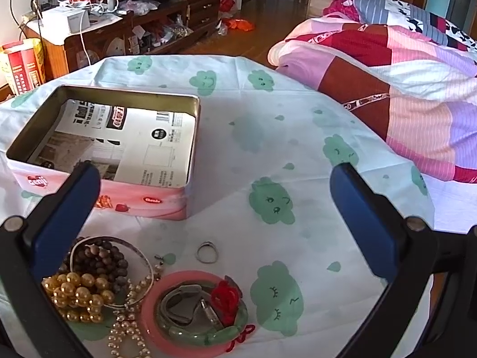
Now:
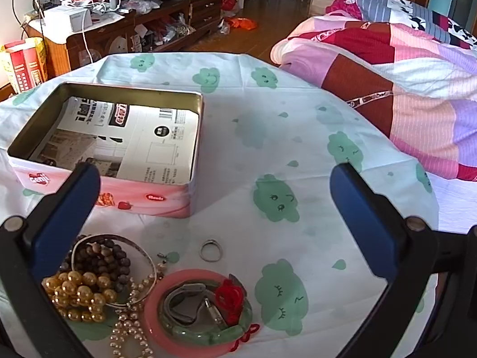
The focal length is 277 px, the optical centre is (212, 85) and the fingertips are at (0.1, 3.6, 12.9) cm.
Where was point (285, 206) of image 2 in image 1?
[281, 208]
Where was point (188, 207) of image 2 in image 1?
[184, 210]
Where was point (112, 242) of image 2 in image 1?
[110, 243]
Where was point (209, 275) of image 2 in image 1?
[205, 277]
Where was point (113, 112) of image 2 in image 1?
[110, 115]
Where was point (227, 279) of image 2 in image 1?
[223, 280]
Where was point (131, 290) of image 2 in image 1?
[129, 291]
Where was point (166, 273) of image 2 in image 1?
[162, 274]
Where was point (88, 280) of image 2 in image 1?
[87, 282]
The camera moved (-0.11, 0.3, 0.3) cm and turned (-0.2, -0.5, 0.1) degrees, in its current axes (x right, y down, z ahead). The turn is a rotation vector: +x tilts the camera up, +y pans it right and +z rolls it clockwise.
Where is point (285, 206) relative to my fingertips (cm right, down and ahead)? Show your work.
Match in image 1: (281, 208)
Lens distortion: too large to triangulate
Estimated depth ≈ 24.8 cm
Right of the camera ≈ 7.3 cm
Down from the camera ≈ 11.9 cm
Offset = (right, down, depth) - fingertips = (7.3, 11.9, 24.8) - (0.1, 3.6, 12.9) = (7.2, 8.3, 11.9) cm
If I closed now, would that point be between the fingertips? no
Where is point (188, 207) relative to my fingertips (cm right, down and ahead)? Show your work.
Match in image 1: (184, 210)
Lens distortion: too large to triangulate
Estimated depth ≈ 22.8 cm
Right of the camera ≈ -2.1 cm
Down from the camera ≈ 10.8 cm
Offset = (right, down, depth) - fingertips = (-2.1, 10.8, 22.8) - (0.1, 3.6, 12.9) = (-2.2, 7.2, 9.9) cm
If I closed now, would that point be between the fingertips? no
